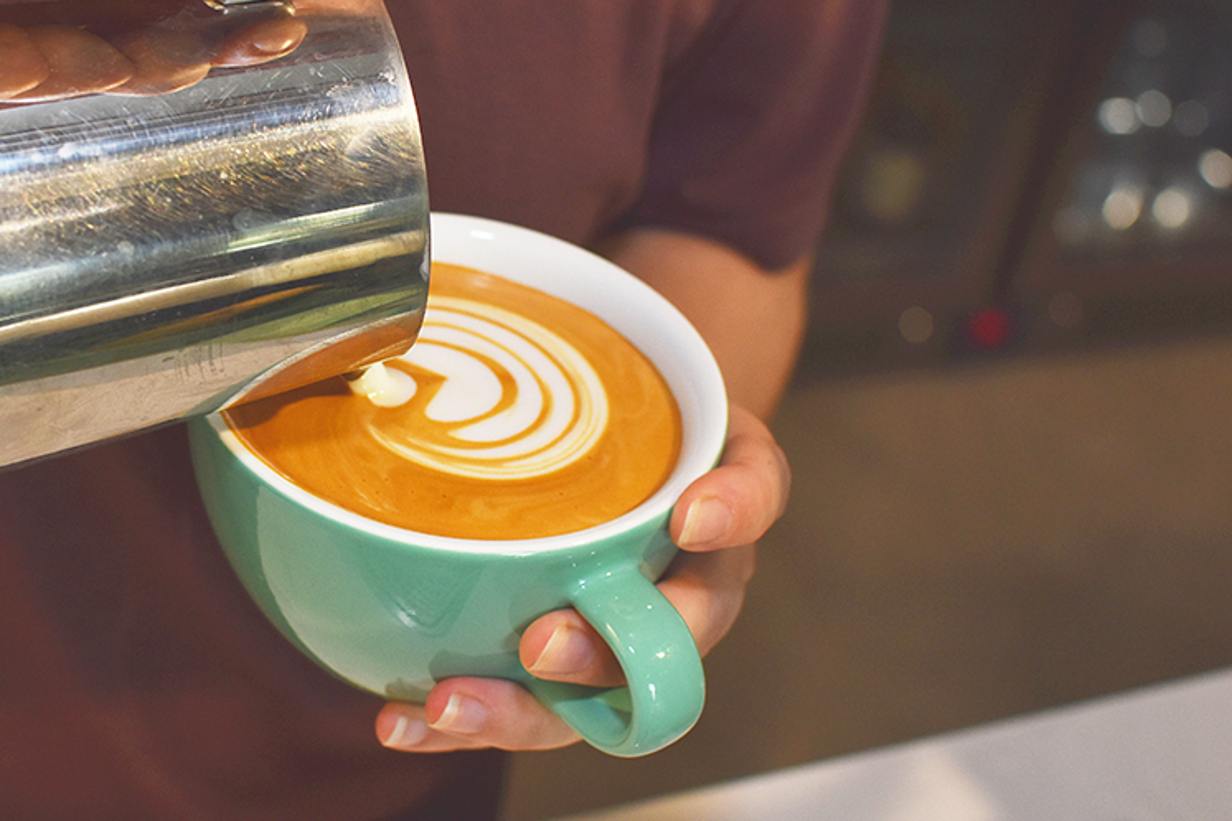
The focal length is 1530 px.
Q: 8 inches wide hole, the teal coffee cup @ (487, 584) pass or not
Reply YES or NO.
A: YES
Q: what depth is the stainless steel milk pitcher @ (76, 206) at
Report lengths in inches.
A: around 9.9 inches
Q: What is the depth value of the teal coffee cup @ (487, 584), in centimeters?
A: around 29.6 centimeters
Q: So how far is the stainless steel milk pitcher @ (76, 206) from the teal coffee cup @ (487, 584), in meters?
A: around 0.108 meters
